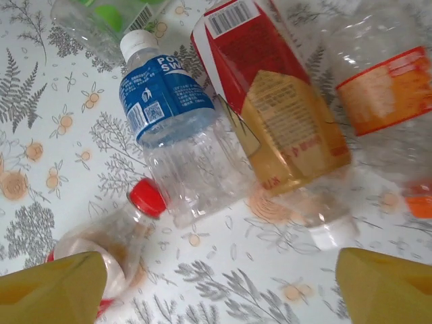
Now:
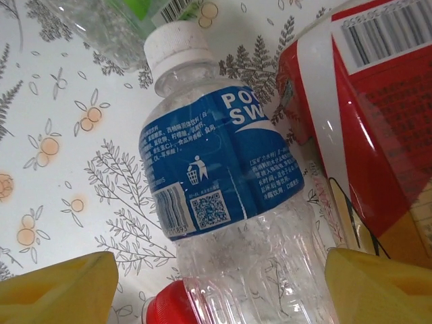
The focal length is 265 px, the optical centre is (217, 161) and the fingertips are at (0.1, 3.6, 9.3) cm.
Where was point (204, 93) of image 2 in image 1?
[149, 59]
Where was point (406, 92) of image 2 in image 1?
[239, 43]
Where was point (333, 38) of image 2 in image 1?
[205, 24]
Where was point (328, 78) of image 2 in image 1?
[205, 43]
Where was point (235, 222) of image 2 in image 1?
[167, 117]
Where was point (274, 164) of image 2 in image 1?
[187, 90]
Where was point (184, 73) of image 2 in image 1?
[142, 55]
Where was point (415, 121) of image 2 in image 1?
[244, 56]
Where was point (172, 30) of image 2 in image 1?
[133, 34]
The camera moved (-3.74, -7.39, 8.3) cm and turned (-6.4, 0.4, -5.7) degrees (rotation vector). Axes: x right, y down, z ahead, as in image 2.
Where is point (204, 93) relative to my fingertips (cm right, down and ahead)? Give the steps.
Match in image 1: (149, 59)
Lens distortion: small
With the camera's turn undone = (149, 59) rotated by (6.4, -0.4, 5.7) degrees = (156, 16)
Shift in y = 16 - 93 = -77 px
Pixels from centre = 16 - 161 = -145 px
Depth = (focal length * move down - pixels from centre * move ahead) / shift = (265 * (-7.39) - (-145) * 8.3) / (-77) = (-1958.35 - (-1203.5)) / (-77) = -754.85 / (-77) = 9.8 cm
Right of the camera = (x - centre x) * depth / focal length = (204 - 217) * 9.8 / 265 = -0.5 cm
Down from the camera = (y - centre y) * depth / focal length = (93 - 161) * 9.8 / 265 = -2.5 cm
Offset = (right, down, depth) - fingertips = (-0.5, -2.5, 9.8) - (0.1, 3.6, 9.3) = (-0.6, -6.1, 0.5) cm
Is that point where the fingertips would close? no
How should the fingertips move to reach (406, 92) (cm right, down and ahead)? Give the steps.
Match in image 1: (239, 43)
Lens distortion: small
With the camera's turn undone = (239, 43) rotated by (6.4, -0.4, 5.7) degrees = (252, 9)
Shift in x = 252 - 406 = -154 px
Pixels from centre = 252 - 217 = 35 px
Depth = (focal length * move right - pixels from centre * move ahead) / shift = (265 * (-3.74) - 35 * 8.3) / (-154) = (-991.1 - 290.5) / (-154) = -1281.6 / (-154) = 8.3 cm
Right of the camera = (x - centre x) * depth / focal length = (406 - 217) * 8.3 / 265 = 5.9 cm
Down from the camera = (y - centre y) * depth / focal length = (92 - 161) * 8.3 / 265 = -2.2 cm
Offset = (right, down, depth) - fingertips = (5.9, -2.2, 8.3) - (0.1, 3.6, 9.3) = (5.8, -5.8, -1.0) cm
Is that point where the fingertips would close? no
